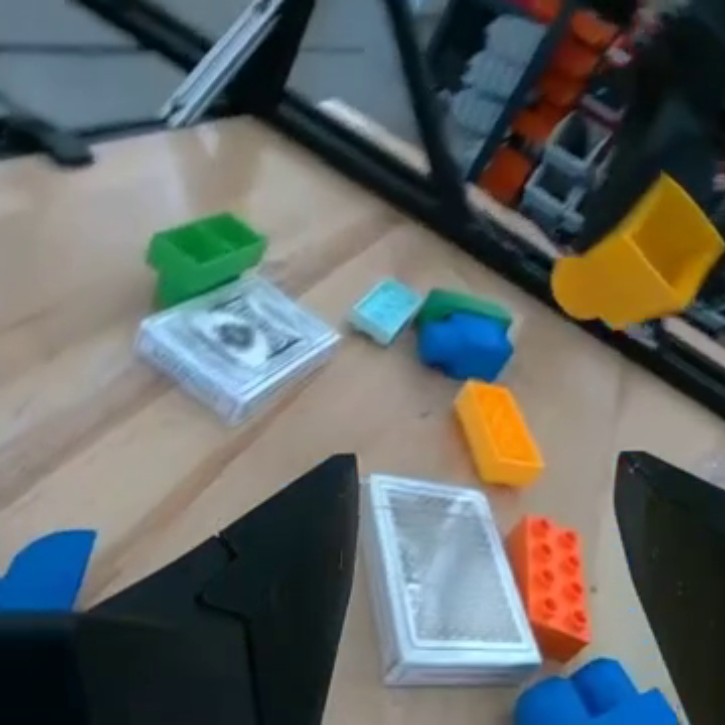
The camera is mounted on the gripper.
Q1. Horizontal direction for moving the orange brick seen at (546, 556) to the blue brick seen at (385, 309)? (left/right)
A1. Left

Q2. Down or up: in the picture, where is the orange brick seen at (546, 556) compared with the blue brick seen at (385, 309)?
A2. Down

